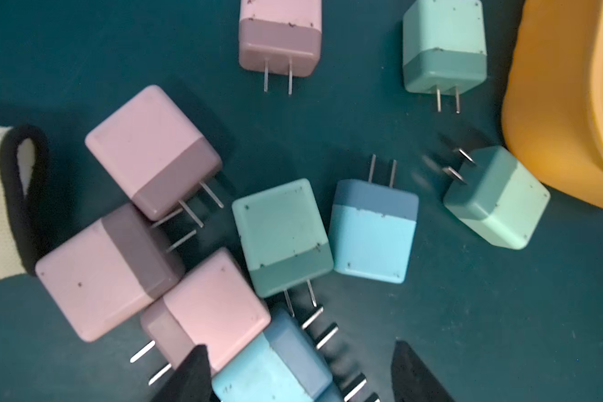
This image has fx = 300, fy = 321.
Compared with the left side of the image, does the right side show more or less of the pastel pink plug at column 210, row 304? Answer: less
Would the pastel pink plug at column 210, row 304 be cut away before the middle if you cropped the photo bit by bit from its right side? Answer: no
